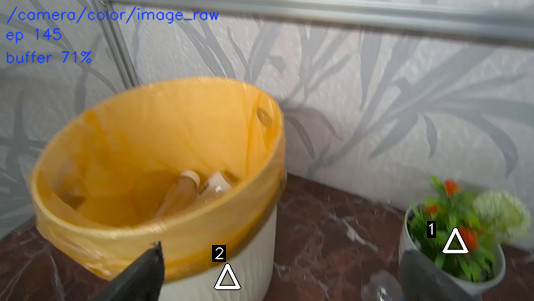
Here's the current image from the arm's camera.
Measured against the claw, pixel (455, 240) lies right.
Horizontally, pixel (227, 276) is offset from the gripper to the left.
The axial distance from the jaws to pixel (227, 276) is 4 inches.
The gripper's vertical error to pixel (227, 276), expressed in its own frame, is 7 inches down.
